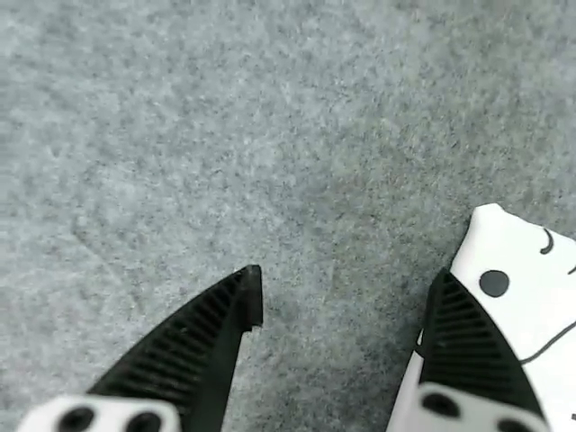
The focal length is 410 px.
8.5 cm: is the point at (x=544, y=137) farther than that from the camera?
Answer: yep
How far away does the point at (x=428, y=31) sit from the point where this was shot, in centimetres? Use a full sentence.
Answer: The camera's distance to the point at (x=428, y=31) comes out to 14.3 cm.
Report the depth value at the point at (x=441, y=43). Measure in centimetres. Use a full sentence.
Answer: The distance from the camera to the point at (x=441, y=43) is 14.5 cm.
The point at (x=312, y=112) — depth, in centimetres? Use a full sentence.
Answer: The distance between the lens and the point at (x=312, y=112) is 14.5 cm.
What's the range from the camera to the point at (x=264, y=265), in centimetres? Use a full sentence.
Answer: The photo places the point at (x=264, y=265) at a depth of 15.5 cm.
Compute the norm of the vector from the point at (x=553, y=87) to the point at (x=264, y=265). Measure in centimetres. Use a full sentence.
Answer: The distance from the point at (x=553, y=87) to the point at (x=264, y=265) is 12.6 cm.
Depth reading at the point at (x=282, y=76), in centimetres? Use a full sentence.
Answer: The depth of the point at (x=282, y=76) is 14.1 cm.
